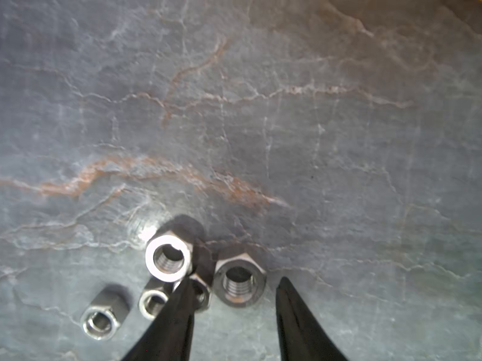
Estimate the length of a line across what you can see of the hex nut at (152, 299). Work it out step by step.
Physical size ≈ 1.9 cm
Edges: (144, 316), (162, 281)
Apparent size = √((162 - 144)² + (316 - 281)²) = 39 px
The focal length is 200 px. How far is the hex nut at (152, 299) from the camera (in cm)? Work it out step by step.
Depth = focal length · physical size / apparent size = 200 · 1.9 / 39 = 9.7 cm
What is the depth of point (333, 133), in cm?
9.2
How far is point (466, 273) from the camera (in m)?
0.10
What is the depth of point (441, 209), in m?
0.10
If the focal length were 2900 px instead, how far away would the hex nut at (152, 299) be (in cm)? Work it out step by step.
Depth = focal length · physical size / apparent size = 2900 · 1.9 / 39 = 141.3 cm
